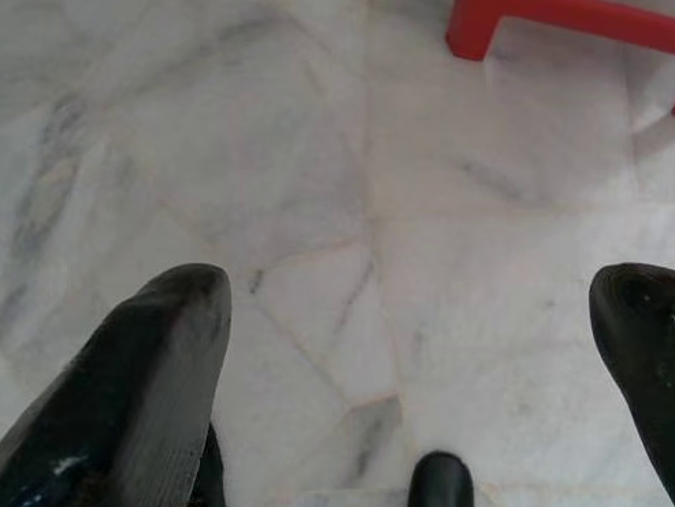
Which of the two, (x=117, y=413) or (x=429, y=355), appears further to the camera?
(x=429, y=355)

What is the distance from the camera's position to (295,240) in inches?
28.43

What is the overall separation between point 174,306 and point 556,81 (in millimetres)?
768

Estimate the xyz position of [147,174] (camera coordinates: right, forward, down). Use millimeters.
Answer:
(-271, 790, -111)

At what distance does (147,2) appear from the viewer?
86.7 cm

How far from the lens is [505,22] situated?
76.8cm

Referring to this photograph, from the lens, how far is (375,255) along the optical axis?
702mm

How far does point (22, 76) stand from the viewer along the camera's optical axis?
875 mm

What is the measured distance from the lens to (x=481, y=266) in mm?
683

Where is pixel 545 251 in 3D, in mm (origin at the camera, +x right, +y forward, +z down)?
(250, 682, -2)

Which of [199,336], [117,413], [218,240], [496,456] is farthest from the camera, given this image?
[218,240]

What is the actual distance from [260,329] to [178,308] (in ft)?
2.11

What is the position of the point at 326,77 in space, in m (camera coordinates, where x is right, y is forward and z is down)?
(-0.017, 0.782, -0.244)

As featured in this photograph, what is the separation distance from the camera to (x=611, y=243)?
0.68 metres

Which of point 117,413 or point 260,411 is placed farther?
point 260,411

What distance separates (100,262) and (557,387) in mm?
611

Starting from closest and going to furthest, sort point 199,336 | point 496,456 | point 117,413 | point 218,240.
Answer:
point 117,413, point 199,336, point 496,456, point 218,240

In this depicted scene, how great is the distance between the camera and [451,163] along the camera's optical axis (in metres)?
0.72

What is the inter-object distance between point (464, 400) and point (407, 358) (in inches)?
3.22

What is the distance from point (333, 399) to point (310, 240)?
0.653 ft

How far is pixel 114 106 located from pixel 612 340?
0.86 meters

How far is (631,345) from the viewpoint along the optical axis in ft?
0.29

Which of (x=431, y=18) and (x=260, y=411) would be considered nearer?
(x=260, y=411)
